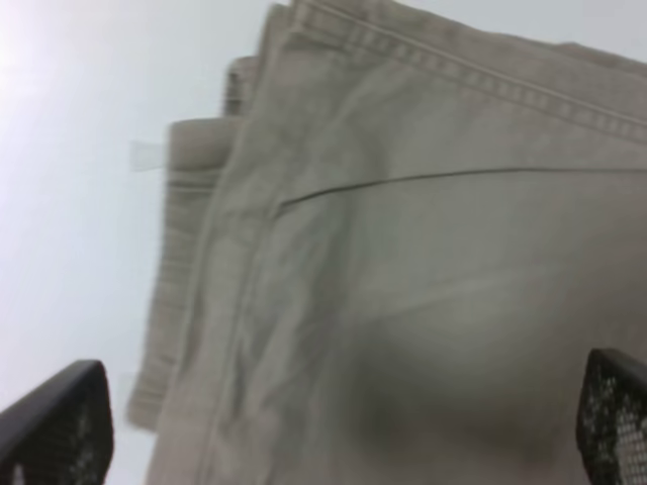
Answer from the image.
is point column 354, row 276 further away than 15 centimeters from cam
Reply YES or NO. YES
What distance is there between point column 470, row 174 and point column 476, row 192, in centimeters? 0.8 centimeters
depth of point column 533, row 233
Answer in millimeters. 253 millimeters
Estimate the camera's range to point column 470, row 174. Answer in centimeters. 24.9 centimeters
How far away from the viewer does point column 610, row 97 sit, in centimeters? 24.3 centimeters
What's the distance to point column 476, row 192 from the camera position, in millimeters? 250 millimeters
